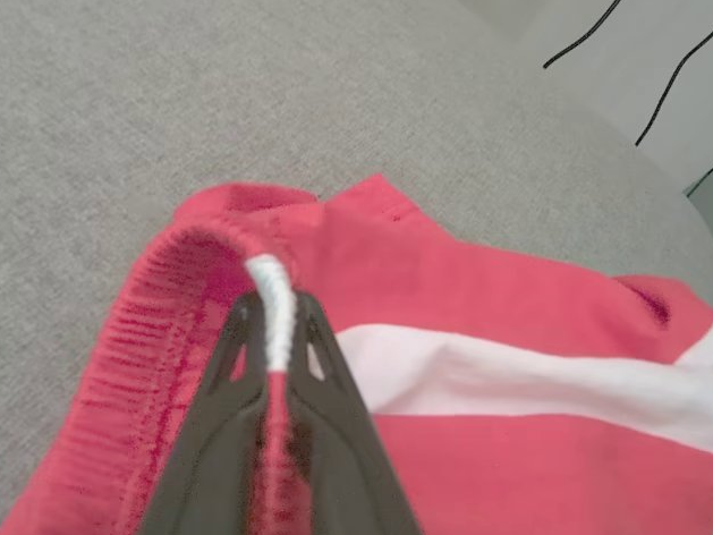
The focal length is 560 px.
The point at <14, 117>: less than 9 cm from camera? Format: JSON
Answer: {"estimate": false}
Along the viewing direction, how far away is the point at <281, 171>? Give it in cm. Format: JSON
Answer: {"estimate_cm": 20.2}
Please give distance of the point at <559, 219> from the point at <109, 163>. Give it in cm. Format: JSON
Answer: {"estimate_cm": 21.5}
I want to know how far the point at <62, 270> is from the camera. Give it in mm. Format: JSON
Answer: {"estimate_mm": 135}
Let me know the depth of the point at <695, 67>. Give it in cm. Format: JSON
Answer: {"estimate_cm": 71.2}
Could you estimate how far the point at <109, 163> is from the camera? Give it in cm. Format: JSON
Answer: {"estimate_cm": 16.3}
